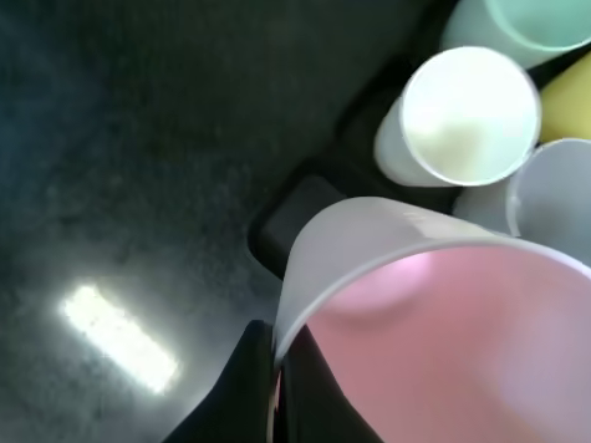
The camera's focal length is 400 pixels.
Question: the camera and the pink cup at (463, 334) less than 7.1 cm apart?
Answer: no

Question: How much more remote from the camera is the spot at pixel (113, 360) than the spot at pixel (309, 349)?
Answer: around 19 cm

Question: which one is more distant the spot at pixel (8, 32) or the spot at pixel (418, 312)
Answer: the spot at pixel (8, 32)

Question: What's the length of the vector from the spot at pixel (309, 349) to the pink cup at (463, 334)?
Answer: around 8 cm

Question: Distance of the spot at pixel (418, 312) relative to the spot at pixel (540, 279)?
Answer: around 5 cm

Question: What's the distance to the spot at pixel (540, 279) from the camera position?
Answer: around 11 cm

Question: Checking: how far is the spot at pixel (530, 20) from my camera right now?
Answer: around 26 cm

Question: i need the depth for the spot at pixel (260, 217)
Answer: around 29 cm

